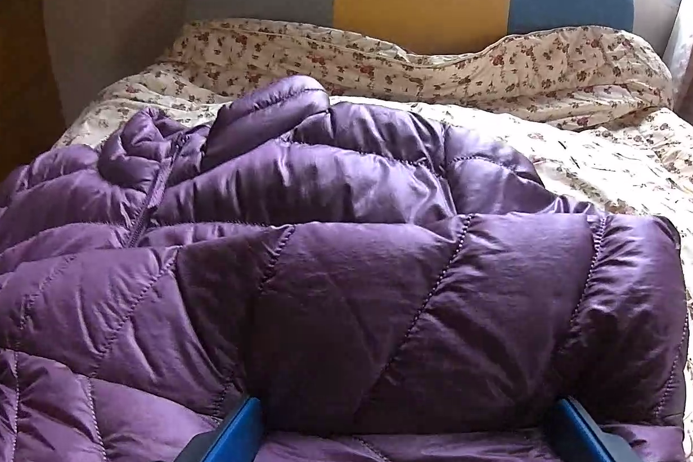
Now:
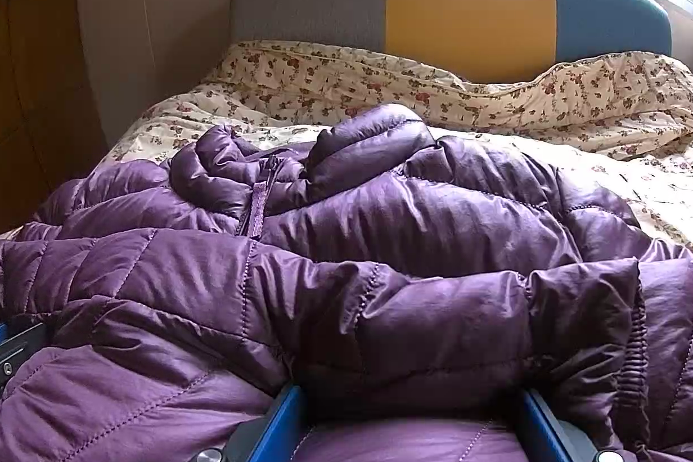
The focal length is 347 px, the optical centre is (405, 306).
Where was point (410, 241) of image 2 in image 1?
[274, 196]
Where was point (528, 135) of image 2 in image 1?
[474, 105]
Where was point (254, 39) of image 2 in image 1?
[205, 18]
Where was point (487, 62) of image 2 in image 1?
[441, 36]
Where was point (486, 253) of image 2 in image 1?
[346, 201]
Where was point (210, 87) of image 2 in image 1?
[160, 67]
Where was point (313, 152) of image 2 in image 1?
[214, 125]
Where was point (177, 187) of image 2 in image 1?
[102, 167]
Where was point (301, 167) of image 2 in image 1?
[203, 141]
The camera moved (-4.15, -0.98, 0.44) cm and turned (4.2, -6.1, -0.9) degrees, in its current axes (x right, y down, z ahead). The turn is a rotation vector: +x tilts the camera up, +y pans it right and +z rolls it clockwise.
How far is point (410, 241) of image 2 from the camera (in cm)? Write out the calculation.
Same point in image 1: (274, 196)
Lens distortion: too large to triangulate
Estimated depth ≈ 13.8 cm
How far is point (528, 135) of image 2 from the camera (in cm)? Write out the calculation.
Same point in image 1: (474, 105)
Lens distortion: too large to triangulate
Estimated depth ≈ 64.6 cm
